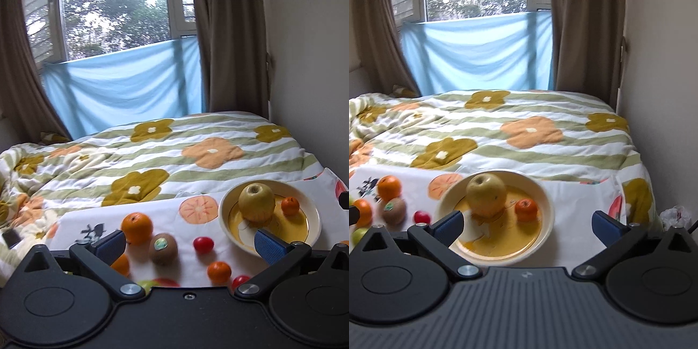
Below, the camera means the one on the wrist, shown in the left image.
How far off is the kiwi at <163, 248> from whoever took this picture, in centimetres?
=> 30.7 centimetres
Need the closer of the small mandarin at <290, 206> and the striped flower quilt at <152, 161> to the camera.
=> the small mandarin
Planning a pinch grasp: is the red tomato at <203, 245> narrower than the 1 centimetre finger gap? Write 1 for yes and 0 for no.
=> 0
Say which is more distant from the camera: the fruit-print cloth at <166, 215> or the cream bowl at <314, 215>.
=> the fruit-print cloth
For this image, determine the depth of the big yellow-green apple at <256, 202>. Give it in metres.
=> 0.340 metres
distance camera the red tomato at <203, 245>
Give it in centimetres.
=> 32.4 centimetres
